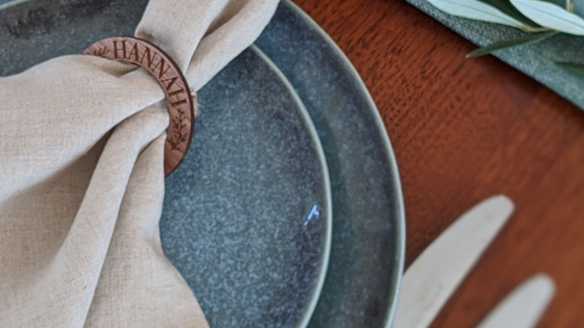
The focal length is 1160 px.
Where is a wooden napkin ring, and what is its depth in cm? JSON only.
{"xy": [168, 84], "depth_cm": 46.3}
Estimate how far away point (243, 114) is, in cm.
49.3
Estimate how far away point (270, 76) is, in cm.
49.0
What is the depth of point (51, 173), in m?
0.45
